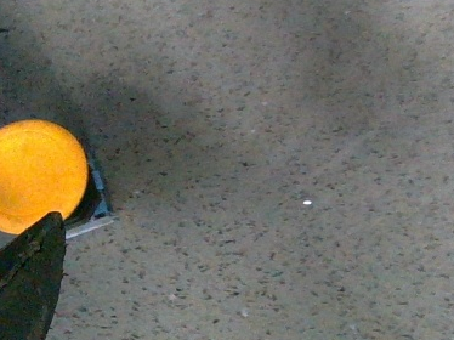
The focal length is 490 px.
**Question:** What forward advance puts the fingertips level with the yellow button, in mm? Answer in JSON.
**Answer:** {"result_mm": 56}

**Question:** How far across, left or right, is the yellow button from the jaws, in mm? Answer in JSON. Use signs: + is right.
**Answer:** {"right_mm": -74}

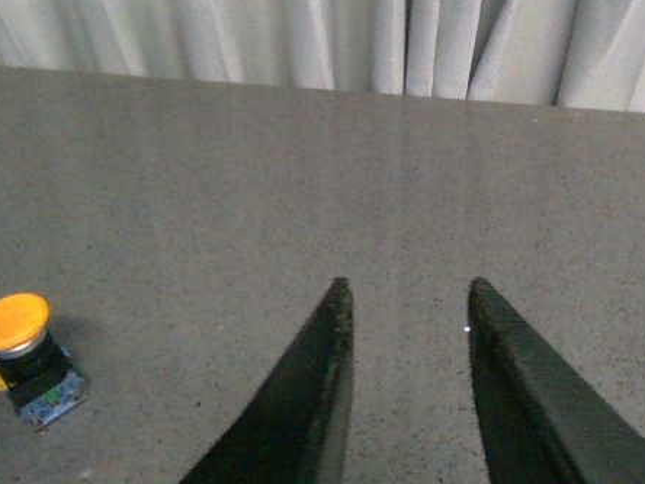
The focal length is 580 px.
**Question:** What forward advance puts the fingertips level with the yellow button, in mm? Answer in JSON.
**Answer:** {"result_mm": 152}

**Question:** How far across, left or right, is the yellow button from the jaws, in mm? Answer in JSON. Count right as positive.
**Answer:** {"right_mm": -200}

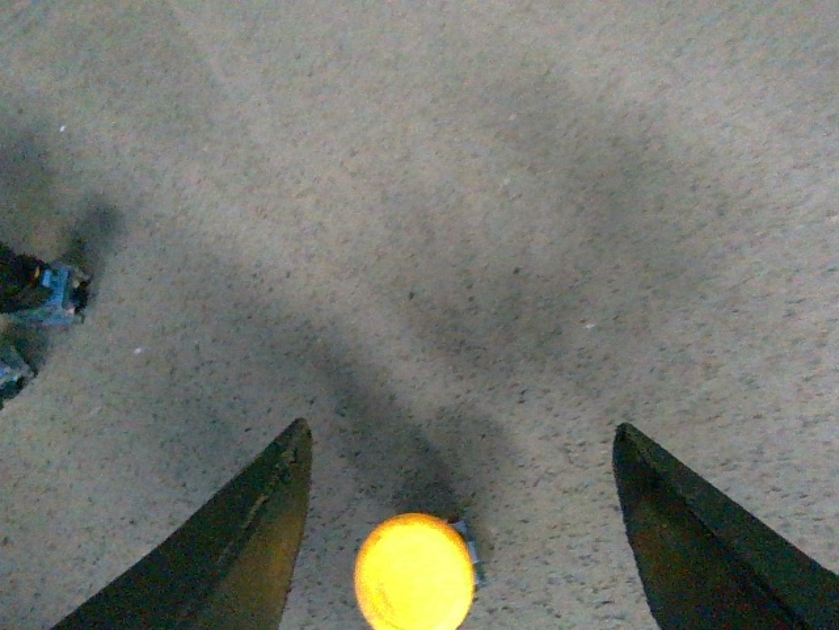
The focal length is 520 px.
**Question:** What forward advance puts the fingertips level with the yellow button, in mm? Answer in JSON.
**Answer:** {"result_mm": 29}

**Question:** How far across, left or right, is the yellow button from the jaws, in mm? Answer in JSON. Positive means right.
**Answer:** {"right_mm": -10}

